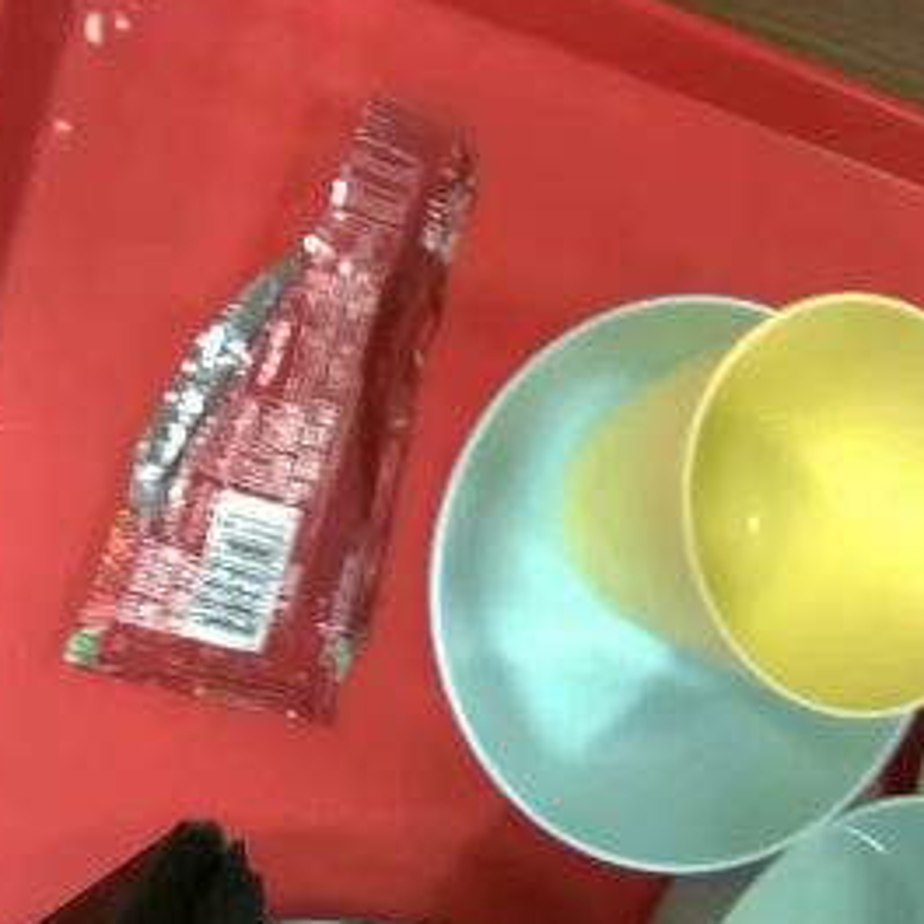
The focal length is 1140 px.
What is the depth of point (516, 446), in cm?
25.2
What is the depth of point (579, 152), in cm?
27.8
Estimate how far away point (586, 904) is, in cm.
27.5
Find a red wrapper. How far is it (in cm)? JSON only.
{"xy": [278, 421], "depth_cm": 24.0}
